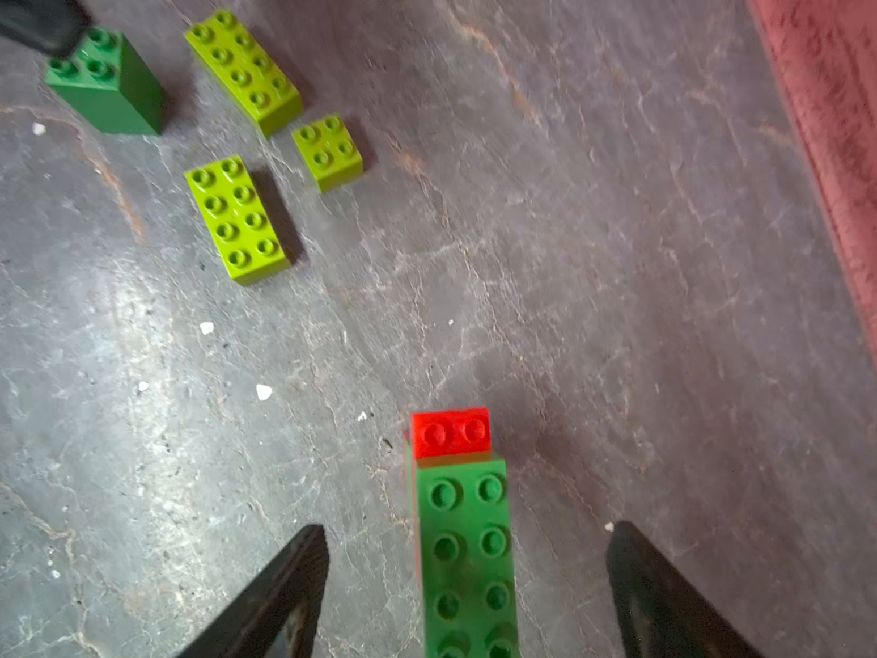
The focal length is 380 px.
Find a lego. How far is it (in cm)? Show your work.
Location: (228, 50)
Edges: (224, 88), (266, 53)
Apparent size = sqrt((266 - 224)^2 + (88 - 53)^2) = 55 px
True size: about 3.2 cm
Depth = focal length * true size / apparent size = 380 * 3.2 / 55 = 22.1 cm
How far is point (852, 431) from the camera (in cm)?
31.6
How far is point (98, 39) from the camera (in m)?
0.199
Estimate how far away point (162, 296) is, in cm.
22.5
